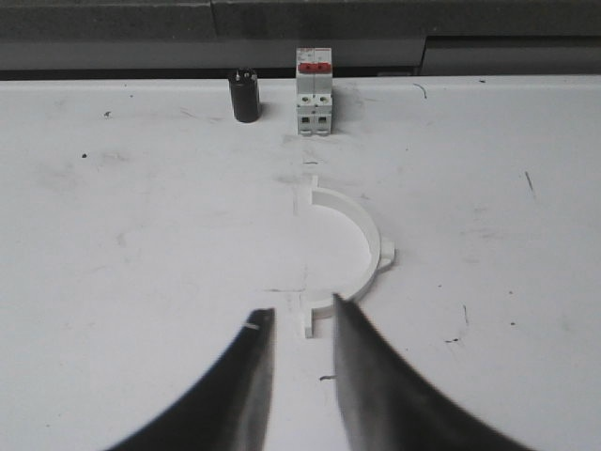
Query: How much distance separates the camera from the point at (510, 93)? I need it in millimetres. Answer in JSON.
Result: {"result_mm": 517}
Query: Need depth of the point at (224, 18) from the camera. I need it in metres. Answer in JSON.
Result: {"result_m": 0.485}
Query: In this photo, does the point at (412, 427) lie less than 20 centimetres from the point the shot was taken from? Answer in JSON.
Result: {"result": true}
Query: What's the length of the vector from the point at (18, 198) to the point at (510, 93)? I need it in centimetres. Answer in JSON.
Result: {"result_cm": 52.2}
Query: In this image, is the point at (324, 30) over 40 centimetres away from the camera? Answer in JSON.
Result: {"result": true}
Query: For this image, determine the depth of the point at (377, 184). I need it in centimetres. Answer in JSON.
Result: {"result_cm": 44.6}
